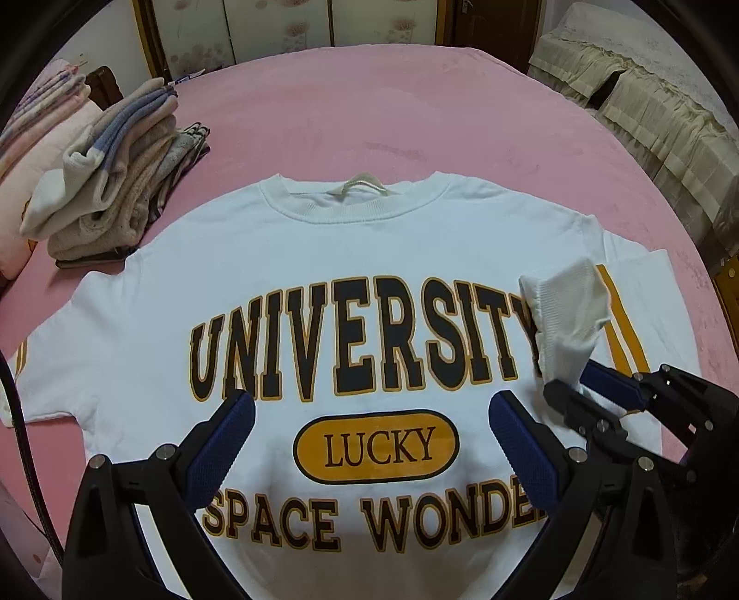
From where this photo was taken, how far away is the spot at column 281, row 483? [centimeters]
14.4 cm.
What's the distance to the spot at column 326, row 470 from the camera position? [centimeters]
14.6 cm.
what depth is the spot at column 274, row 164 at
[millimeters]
298 mm.
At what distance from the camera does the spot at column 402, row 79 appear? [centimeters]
47.2 cm.
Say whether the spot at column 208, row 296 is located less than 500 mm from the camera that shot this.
Yes.
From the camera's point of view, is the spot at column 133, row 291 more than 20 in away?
No.
